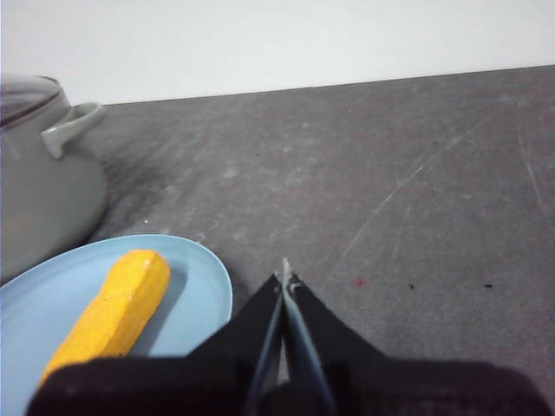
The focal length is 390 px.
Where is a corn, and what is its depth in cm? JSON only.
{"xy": [114, 315], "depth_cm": 24.9}
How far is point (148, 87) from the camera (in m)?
0.795
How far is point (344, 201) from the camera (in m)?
0.393
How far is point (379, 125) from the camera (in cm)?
54.2
